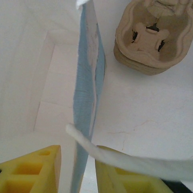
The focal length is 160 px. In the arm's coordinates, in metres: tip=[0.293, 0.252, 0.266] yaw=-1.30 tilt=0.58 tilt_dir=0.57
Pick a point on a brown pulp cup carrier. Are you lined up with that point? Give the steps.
Brown pulp cup carrier: at (155, 34)
Where the gripper would land: (99, 121)
Offset right in the image: about 0.099 m
Offset up in the image: about 0.156 m
Image right, in the arm's axes = (cos(yaw), sin(yaw)) = (cos(-1.30), sin(-1.30)) = (0.267, -0.964)
Image up, in the arm's axes = (-sin(yaw), cos(yaw)) = (0.964, 0.267)
Move = offset right * image right + offset up * image up = 0.099 * (0.267, -0.964) + 0.156 * (0.964, 0.267) = (0.177, -0.054) m
Goal = tip + move = (0.293, 0.252) + (0.177, -0.054) = (0.470, 0.198) m
Distance to move = sqrt(0.177^2 + (-0.054)^2) = 0.185 m
Lined up (within 0.02 m)? 0.185 >= 0.02, so no
